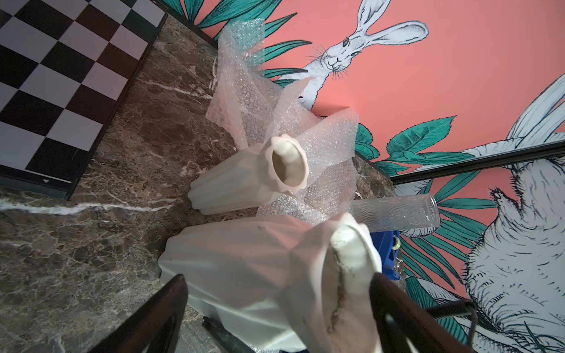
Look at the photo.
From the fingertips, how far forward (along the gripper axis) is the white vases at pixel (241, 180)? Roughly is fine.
Around 4 in to go.
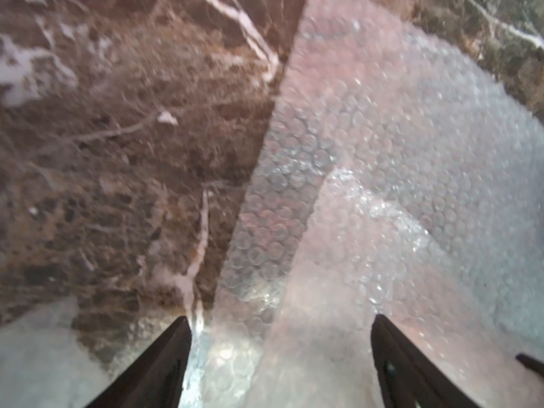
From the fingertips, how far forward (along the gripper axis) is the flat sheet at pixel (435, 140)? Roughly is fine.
Around 5 in to go.
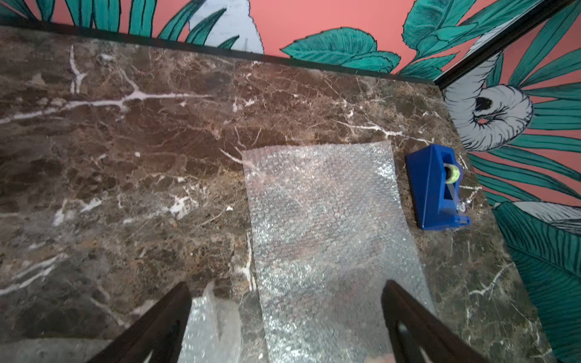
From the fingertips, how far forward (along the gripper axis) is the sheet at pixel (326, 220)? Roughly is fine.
Around 8 in to go.
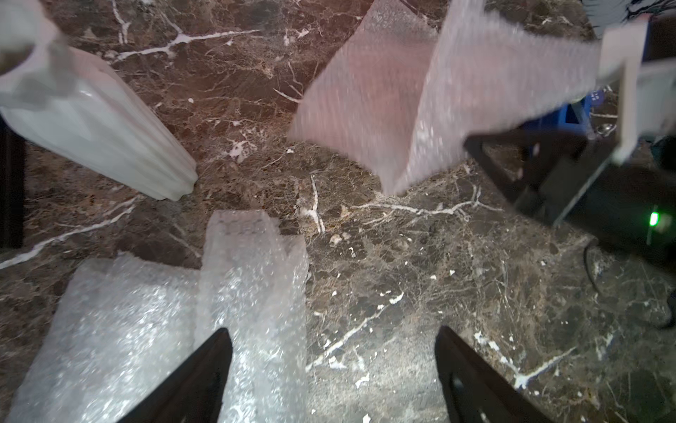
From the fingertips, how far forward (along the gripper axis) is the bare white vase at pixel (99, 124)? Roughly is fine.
Around 3 in to go.
